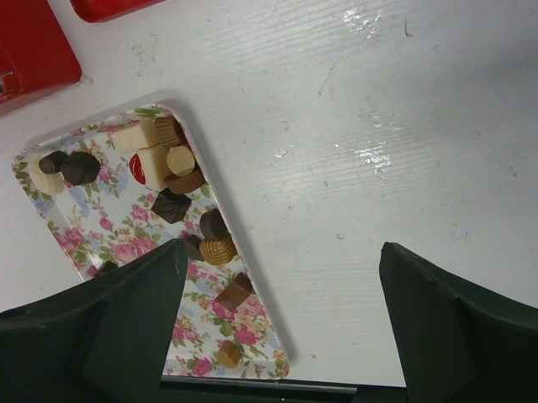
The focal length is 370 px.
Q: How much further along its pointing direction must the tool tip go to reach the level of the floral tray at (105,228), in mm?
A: The floral tray at (105,228): 136 millimetres.
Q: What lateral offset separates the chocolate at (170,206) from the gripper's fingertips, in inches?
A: Close to 3.9 inches to the left.
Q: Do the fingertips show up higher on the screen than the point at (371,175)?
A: No.
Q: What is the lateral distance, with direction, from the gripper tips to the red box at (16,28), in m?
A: Should be 0.189 metres to the left.
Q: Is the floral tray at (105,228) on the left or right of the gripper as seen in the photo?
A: I'd say left.
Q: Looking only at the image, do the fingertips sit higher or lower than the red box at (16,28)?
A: In the image, the fingertips appear lower than the red box at (16,28).
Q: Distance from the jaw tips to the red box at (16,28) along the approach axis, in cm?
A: It's 17.3 centimetres.
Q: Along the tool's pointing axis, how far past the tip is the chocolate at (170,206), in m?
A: Looks like 0.116 metres.
